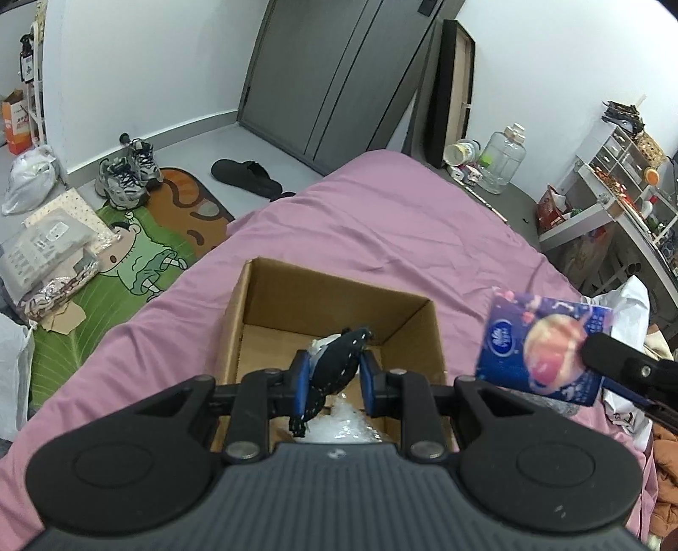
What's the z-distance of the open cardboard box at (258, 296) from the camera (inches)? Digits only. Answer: 9.7
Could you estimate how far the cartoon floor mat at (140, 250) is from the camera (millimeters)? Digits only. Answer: 771
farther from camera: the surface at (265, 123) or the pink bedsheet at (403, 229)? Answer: surface at (265, 123)
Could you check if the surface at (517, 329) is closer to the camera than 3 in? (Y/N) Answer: N
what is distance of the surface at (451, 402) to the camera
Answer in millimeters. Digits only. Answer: 91
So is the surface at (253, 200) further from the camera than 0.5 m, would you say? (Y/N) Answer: Y
